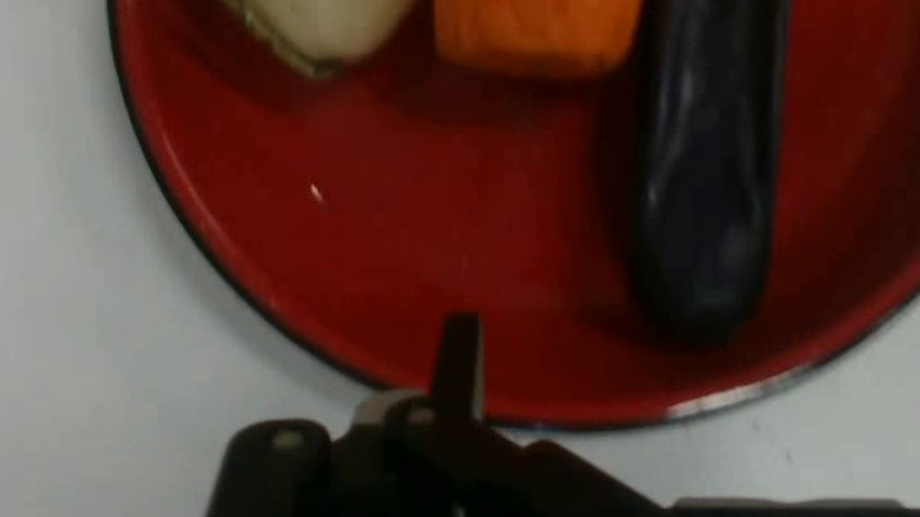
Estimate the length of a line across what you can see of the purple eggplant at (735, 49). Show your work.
True size ≈ 3.3 cm
Edges: (649, 44), (782, 53)
Size in pixels = sqrt((782 - 649)^2 + (53 - 44)^2) = 133 px
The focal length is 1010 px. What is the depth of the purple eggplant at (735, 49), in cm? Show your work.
Distance = focal length * true size / size in pixels = 1010 * 3.3 / 133 = 25.1 cm
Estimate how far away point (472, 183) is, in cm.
28.8
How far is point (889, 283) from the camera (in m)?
0.244
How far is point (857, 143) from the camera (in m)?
0.275
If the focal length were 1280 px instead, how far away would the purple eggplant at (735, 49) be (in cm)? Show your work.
Distance = focal length * true size / size in pixels = 1280 * 3.3 / 133 = 31.8 cm
